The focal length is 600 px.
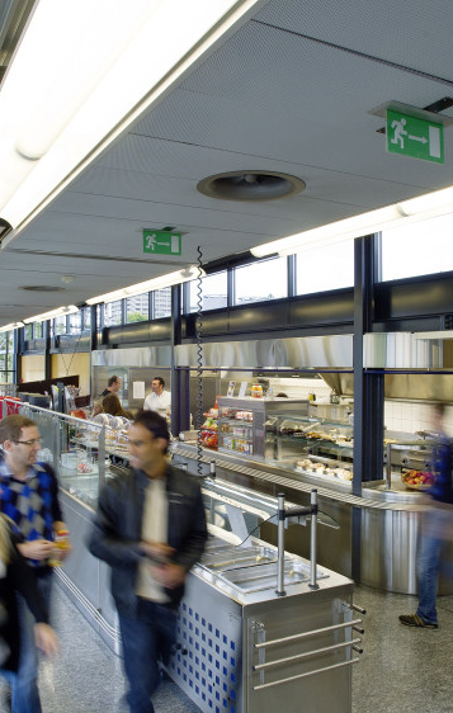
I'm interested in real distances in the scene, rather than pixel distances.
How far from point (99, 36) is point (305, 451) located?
18.5ft

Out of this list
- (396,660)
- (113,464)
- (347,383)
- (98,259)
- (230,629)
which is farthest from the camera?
(347,383)

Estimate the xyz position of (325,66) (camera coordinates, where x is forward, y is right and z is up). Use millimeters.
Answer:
(2132, 349, 1021)

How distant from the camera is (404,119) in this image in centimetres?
254

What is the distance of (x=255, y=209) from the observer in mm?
4085

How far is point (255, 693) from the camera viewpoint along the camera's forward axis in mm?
2825

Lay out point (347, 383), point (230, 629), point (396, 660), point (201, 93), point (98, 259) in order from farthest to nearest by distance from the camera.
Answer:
point (347, 383) > point (98, 259) > point (396, 660) > point (230, 629) > point (201, 93)

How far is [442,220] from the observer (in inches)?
220

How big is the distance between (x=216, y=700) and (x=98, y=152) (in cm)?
282

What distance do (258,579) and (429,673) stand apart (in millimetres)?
1666

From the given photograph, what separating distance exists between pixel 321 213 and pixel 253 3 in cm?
256

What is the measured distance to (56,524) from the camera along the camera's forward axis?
311cm

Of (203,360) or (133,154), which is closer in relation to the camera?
(133,154)

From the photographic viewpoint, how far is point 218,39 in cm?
193

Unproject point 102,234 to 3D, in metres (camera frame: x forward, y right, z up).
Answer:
(4.80, -0.99, 0.98)

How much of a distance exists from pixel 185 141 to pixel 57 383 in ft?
36.4

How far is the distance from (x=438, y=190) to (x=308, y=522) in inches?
83.6

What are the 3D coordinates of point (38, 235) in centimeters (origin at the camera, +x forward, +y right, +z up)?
(482, -150, 97)

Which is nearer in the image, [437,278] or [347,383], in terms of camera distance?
[437,278]

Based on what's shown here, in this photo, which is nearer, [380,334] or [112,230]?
[112,230]

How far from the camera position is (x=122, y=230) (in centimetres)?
469

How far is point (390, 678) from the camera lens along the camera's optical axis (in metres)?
3.82

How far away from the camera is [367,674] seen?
3.87 meters
